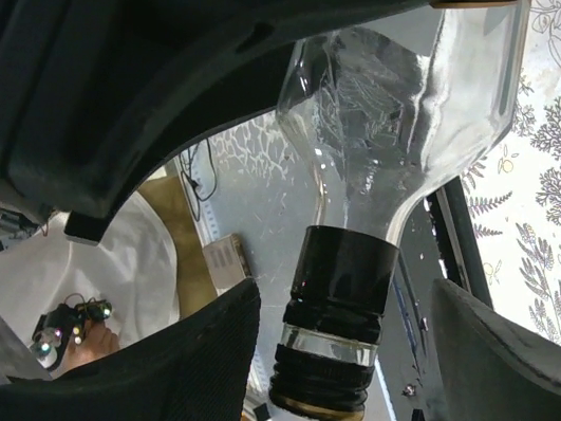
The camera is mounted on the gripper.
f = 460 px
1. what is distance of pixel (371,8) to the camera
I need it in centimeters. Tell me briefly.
It's about 10.1 centimeters away.
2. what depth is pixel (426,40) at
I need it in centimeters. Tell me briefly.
That's 11.5 centimeters.
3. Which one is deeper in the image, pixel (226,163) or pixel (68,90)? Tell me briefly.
It would be pixel (226,163).
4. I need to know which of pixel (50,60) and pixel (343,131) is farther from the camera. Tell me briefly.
My answer is pixel (343,131).
